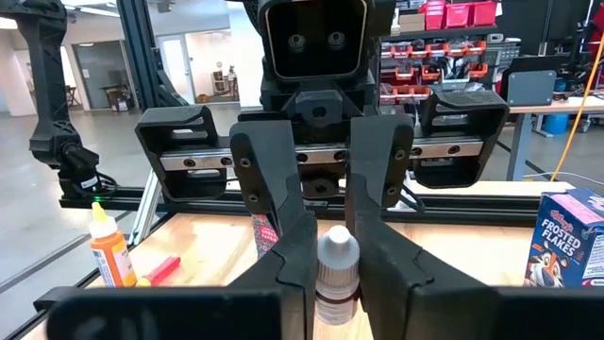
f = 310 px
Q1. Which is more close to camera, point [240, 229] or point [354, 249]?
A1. Point [354, 249]

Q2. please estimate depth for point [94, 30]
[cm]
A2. 413.4 cm

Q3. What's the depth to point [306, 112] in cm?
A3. 15.7 cm

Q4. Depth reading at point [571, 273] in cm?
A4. 25.9 cm

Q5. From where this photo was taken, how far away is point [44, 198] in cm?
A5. 286.6 cm

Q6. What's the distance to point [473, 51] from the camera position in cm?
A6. 179.9 cm

